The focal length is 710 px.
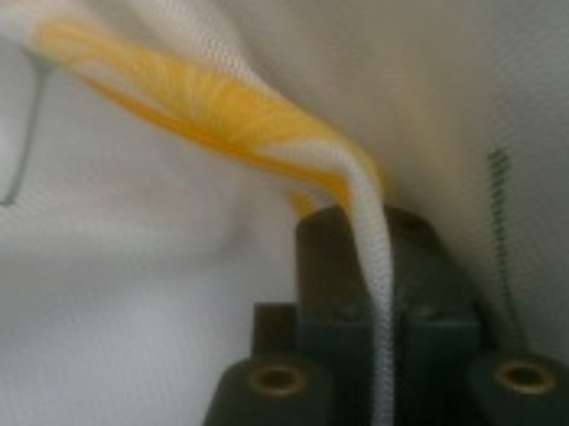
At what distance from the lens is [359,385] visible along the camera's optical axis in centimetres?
7.8

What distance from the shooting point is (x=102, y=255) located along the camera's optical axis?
0.104 meters

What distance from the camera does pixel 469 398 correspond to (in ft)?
0.224

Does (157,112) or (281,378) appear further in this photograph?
(157,112)

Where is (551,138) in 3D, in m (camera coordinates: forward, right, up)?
(0.079, 0.030, 0.008)

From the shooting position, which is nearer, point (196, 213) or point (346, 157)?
point (346, 157)

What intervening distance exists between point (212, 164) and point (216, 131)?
0.053 ft

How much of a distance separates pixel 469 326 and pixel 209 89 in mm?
49

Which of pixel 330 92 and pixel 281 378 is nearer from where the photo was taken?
pixel 281 378

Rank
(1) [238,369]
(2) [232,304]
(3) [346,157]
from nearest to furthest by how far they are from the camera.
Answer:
(1) [238,369], (3) [346,157], (2) [232,304]

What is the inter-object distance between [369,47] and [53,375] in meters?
0.066

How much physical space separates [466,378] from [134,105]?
0.065 meters

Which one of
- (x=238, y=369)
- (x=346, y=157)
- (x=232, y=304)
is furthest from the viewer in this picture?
(x=232, y=304)

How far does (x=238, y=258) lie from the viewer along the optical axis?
0.381ft

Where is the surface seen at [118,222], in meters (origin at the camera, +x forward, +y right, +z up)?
(0.106, -0.025, -0.001)

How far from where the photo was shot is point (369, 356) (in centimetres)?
7.7

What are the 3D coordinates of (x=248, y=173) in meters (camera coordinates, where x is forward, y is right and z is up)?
(0.115, -0.006, 0.006)

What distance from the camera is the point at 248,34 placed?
0.107 meters

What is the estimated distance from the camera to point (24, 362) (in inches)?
4.05

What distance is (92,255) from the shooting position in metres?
0.104

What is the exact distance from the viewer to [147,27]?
108 millimetres
